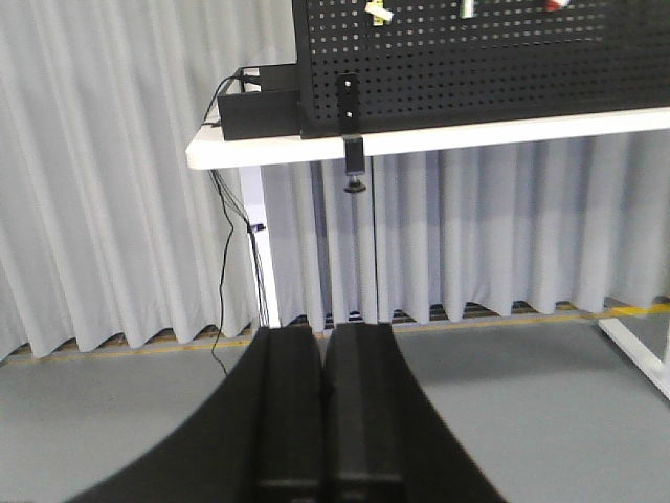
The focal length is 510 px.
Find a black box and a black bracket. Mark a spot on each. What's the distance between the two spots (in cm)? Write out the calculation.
Black box: at (266, 112), depth ≈ 82.2 cm
Black bracket: at (348, 81), depth ≈ 77.7 cm
Offset across the image ≈ 13.3 cm
Depth offset = 82.2 - 77.7 = 4.5 cm
Distance = sqrt(offset across the image^2 + depth offset^2) = sqrt(13.3^2 + 4.5^2) = 14.0 cm
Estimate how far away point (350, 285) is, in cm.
171.6
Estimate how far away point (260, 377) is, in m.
0.090
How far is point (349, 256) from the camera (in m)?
1.670
